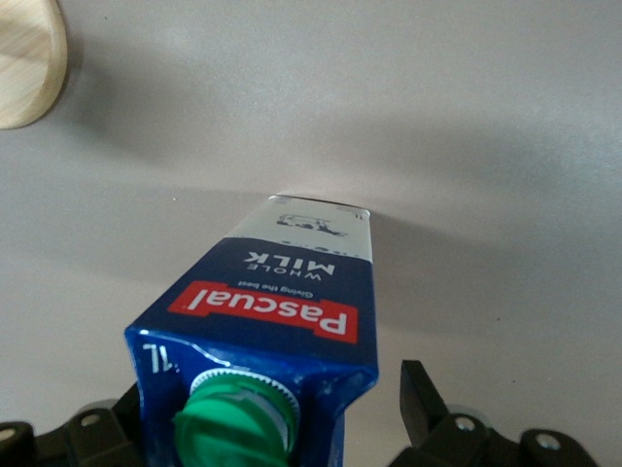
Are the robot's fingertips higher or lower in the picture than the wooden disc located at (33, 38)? lower
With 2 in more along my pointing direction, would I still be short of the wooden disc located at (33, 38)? yes
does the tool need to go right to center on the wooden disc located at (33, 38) no
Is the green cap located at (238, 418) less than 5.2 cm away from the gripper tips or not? no
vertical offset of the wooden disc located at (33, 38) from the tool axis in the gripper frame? up: 7.5 in
